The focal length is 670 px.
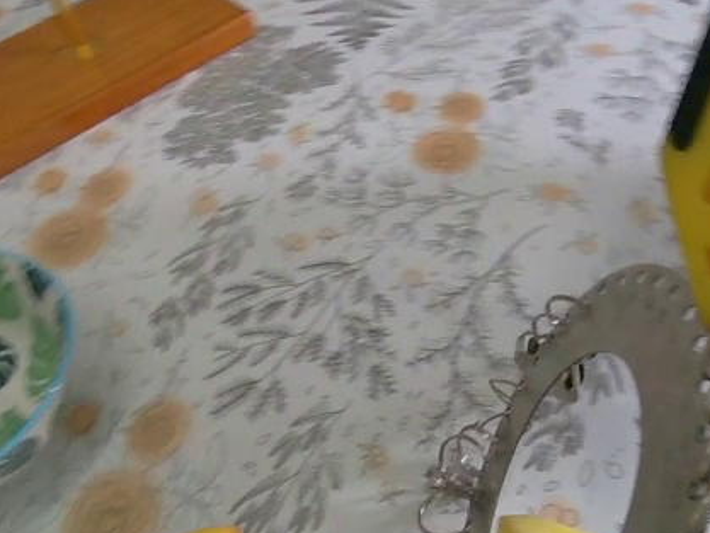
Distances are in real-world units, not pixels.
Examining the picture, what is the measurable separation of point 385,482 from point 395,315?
8.3 centimetres

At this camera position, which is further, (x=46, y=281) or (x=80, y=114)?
(x=80, y=114)

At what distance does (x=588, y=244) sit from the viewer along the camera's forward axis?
33.3 centimetres

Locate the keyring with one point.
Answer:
(574,481)

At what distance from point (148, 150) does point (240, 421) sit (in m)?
0.205

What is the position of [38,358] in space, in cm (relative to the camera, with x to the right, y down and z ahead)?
(-14.6, 4.2, 30.2)

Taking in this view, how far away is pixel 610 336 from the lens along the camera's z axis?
0.168 m

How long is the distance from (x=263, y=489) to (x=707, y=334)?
0.190m

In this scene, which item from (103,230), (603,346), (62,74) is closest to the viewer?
(603,346)

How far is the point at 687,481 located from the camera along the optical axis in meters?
0.127

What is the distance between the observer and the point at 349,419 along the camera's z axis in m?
0.283

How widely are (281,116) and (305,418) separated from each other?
21.3 centimetres

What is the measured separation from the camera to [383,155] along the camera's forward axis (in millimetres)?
392

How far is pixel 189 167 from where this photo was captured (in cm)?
40.3

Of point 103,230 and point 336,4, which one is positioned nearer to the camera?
point 103,230

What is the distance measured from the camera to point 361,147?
39.8 centimetres

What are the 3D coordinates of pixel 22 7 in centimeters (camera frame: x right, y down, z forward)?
(-27.3, -21.2, 55.7)

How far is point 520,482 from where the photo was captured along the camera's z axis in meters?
0.257
